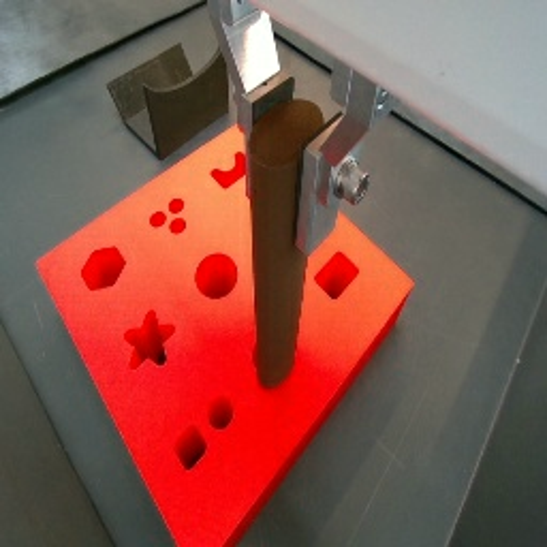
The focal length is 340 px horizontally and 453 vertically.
Input: I want to know how far the board near column 129, row 238 is from the camera. Answer in a sentence.
Output: Judging by eye, the board near column 129, row 238 is 290 mm from the camera.
Input: I want to know how far the spot at pixel column 413, row 142 is from the camera. Answer in a sentence.
Output: Judging by eye, the spot at pixel column 413, row 142 is 445 mm from the camera.
Input: I want to know how far the spot at pixel column 244, row 71 is from the camera. Answer in a sentence.
Output: Judging by eye, the spot at pixel column 244, row 71 is 115 mm from the camera.
Input: I want to know how far the spot at pixel column 490, row 516 is from the camera. Answer in a sentence.
Output: Judging by eye, the spot at pixel column 490, row 516 is 232 mm from the camera.
Input: I want to know how far the spot at pixel column 280, row 428 is from the camera. Answer in a sentence.
Output: Judging by eye, the spot at pixel column 280, row 428 is 222 mm from the camera.
Input: I want to know how far the spot at pixel column 439, row 486 is from the camera. Answer in a sentence.
Output: Judging by eye, the spot at pixel column 439, row 486 is 255 mm from the camera.
Input: What's farther from the viewpoint: the spot at pixel column 84, row 430 or the spot at pixel column 259, row 402? Answer in a sentence.
Output: Comparing the spot at pixel column 259, row 402 and the spot at pixel column 84, row 430, the more distant object is the spot at pixel column 84, row 430.
Input: Give me the direct distance from the board near column 129, row 238 to the spot at pixel column 259, row 402. Answer in a sentence.
Output: Measured in 3D, the distance from the board near column 129, row 238 to the spot at pixel column 259, row 402 is 158 mm.
